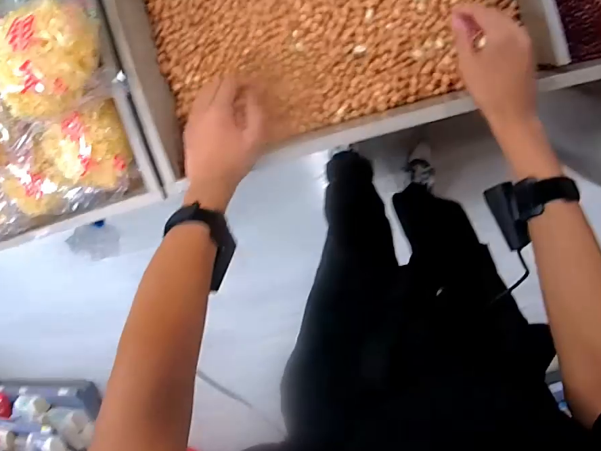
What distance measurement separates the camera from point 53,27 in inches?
13.96

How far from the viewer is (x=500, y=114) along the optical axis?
0.353 m

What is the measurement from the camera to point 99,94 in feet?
1.508

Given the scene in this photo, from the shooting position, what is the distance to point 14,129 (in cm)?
44.4

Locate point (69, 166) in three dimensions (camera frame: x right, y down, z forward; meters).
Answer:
(-0.312, -0.076, 0.500)

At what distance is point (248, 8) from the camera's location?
1.567 ft

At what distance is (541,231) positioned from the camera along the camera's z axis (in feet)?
1.068

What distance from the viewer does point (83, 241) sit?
0.921 m

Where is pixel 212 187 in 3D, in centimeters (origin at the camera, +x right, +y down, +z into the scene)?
(-9.2, -3.9, 42.8)

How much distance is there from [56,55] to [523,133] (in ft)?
1.581

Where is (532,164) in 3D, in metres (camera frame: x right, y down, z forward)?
(0.214, -0.053, 0.340)

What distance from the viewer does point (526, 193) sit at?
33.9cm

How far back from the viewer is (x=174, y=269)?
31.5cm
